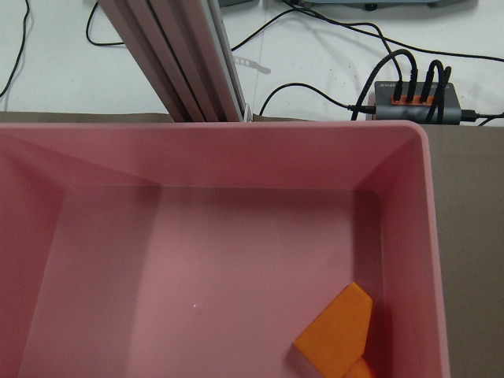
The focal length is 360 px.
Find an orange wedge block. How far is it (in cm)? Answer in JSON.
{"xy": [331, 342], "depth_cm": 25.4}
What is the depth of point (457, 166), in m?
0.32
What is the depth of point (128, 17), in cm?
21.8
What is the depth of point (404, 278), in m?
0.24
